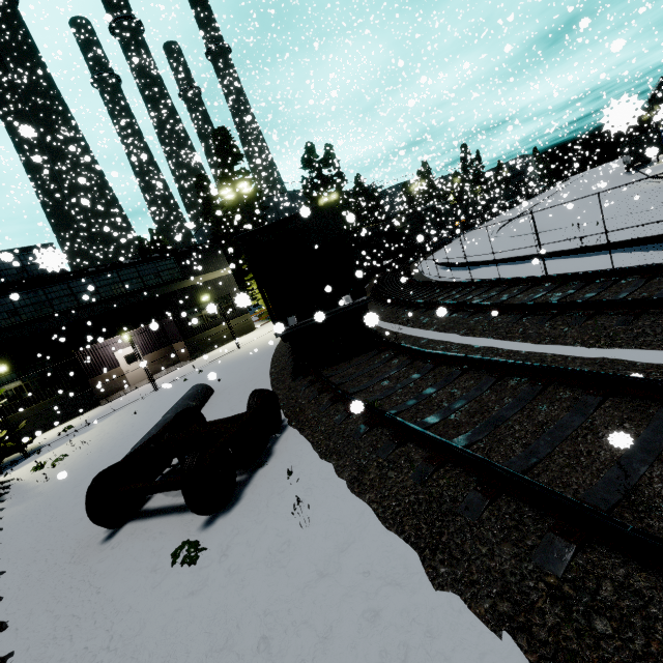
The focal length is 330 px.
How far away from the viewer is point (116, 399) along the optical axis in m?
19.6

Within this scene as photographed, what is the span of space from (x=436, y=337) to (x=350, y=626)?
7.20 meters

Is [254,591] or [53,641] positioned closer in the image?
[254,591]

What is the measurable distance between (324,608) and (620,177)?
190ft

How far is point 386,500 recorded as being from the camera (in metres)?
3.91

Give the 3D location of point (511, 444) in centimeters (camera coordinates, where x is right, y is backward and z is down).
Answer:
(213, -394, 135)

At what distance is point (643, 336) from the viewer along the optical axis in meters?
5.20

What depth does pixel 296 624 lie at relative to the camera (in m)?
2.94

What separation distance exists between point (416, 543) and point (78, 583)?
15.5 feet

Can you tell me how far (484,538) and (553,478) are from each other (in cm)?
97

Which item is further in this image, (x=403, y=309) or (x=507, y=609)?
(x=403, y=309)

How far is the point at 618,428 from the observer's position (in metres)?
3.58

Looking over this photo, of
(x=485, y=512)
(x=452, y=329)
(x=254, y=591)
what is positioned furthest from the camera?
(x=452, y=329)

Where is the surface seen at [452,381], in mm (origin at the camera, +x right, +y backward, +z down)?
(2174, -5973, 905)

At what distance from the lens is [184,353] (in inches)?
949

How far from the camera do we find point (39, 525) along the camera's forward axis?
265 inches

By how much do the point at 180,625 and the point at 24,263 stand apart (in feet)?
82.8

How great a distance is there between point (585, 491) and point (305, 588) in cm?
276

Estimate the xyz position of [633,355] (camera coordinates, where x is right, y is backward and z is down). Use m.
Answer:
(4.48, -4.91, 0.36)

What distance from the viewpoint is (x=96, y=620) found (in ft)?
12.5

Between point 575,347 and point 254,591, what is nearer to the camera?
point 254,591

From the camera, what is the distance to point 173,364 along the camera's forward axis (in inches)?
972

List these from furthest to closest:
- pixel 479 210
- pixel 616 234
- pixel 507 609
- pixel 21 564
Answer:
pixel 479 210
pixel 616 234
pixel 21 564
pixel 507 609
